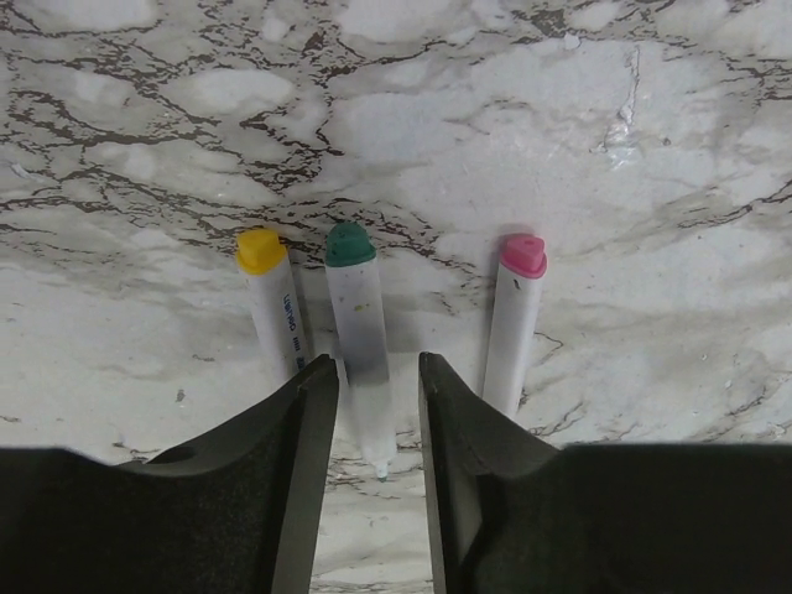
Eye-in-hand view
**Which way is the green cap near 350,248 from the fingertips, left or right, and how far in cm? Format: JSON Use signs: + is left.**
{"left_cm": 0.5}

**Please say whether the yellow cap near 260,253 lies to the right of the robot's hand. Format: JSON**
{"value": false}

**Distance of the yellow cap near 260,253 from the lens in cm? Format: JSON**
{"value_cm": 11.9}

